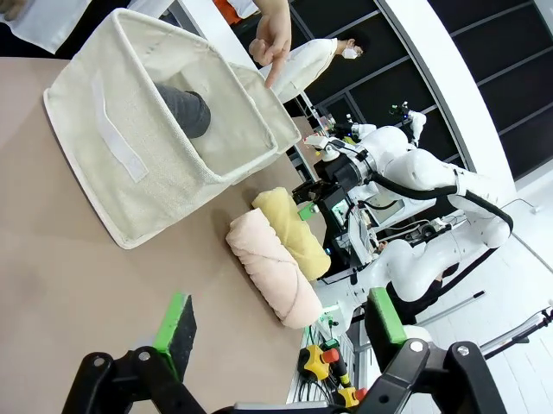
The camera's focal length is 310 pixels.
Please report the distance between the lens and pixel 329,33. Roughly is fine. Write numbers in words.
four thousand fifty millimetres

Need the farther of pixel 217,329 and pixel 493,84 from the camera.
pixel 493,84

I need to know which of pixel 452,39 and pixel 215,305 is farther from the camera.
pixel 452,39

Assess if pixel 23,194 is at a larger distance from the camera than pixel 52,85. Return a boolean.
false

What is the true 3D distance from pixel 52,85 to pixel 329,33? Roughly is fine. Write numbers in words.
four thousand six hundred thirty-eight millimetres

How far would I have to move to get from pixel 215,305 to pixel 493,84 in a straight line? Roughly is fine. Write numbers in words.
four thousand eight hundred eighty-five millimetres

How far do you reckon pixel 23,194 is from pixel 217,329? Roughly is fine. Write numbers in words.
two hundred seventy-six millimetres

